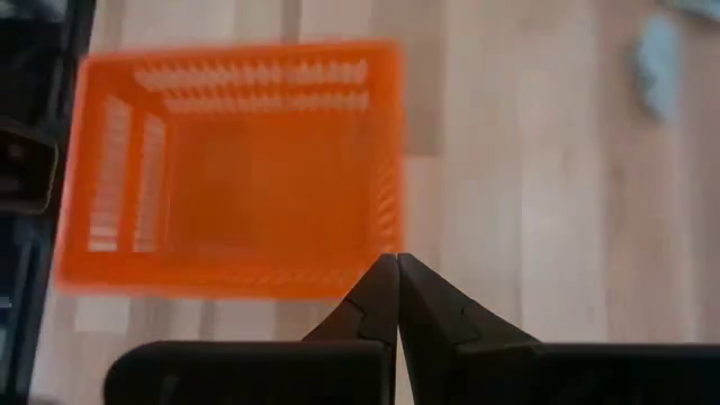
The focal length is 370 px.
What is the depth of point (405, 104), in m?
0.21
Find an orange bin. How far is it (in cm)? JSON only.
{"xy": [231, 197], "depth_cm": 21.2}
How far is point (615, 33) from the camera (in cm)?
21.1
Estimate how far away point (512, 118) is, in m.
0.21
